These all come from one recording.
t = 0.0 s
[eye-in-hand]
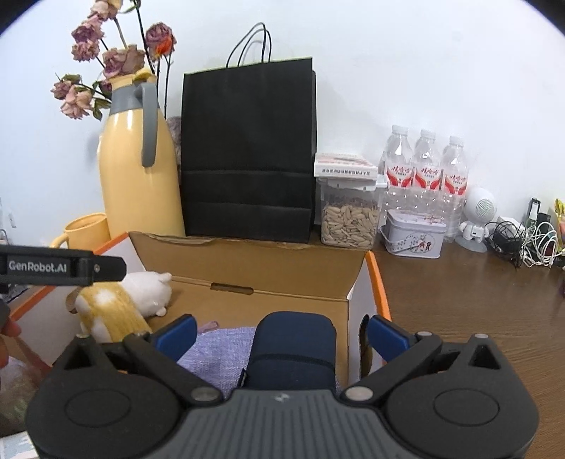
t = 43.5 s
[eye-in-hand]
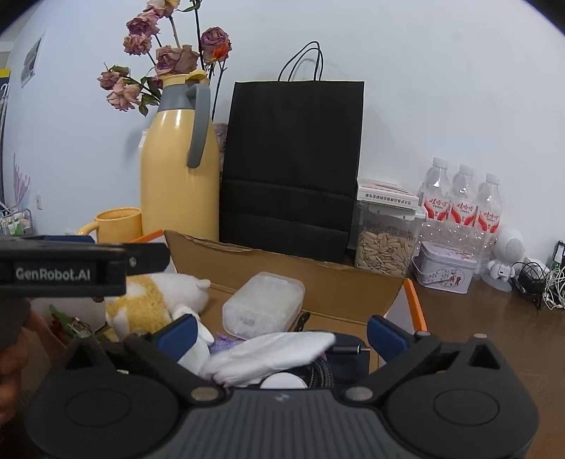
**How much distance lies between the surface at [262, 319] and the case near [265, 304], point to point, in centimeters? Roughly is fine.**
~2 cm

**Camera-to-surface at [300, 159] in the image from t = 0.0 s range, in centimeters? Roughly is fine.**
It's about 41 cm away.

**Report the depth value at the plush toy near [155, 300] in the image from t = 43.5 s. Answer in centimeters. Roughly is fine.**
Maybe 22 cm.

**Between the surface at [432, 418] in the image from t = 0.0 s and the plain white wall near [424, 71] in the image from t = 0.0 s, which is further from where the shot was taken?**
The plain white wall near [424, 71] in the image from t = 0.0 s is the more distant one.

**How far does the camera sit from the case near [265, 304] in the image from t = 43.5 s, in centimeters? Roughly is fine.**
26 cm, roughly.

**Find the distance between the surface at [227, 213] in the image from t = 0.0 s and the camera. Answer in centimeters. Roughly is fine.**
The camera is 48 cm from the surface at [227, 213] in the image from t = 0.0 s.

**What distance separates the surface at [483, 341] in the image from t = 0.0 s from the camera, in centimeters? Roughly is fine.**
Approximately 7 cm.

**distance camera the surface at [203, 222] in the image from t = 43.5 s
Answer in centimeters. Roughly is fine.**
About 41 cm.

